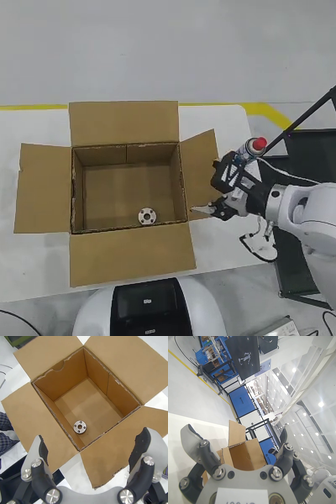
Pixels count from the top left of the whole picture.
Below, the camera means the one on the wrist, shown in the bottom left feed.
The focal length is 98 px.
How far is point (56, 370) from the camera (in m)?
0.36
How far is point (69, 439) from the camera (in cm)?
29.0
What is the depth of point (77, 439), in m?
0.37
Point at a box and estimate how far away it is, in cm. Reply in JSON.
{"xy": [68, 377], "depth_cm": 41.7}
